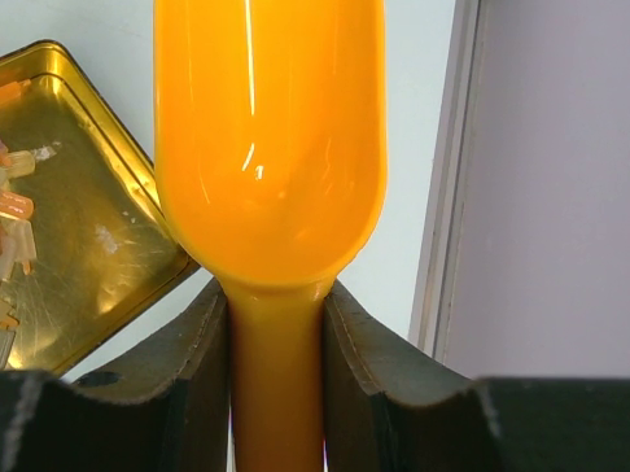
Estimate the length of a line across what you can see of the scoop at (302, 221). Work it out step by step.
Real span ~ 4.6 cm
Edges: (169, 223), (376, 221)
Apparent span = sqrt((376 - 169)**2 + (223 - 221)**2) = 207 px
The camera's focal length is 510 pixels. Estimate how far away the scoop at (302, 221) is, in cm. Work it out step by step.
Depth = focal length * real span / apparent span = 510 * 4.6 / 207 = 11.3 cm
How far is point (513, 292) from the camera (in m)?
0.455
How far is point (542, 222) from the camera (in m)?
0.450
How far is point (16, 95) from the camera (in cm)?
33.7
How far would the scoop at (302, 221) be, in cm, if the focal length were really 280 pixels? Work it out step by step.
Depth = focal length * real span / apparent span = 280 * 4.6 / 207 = 6.2 cm
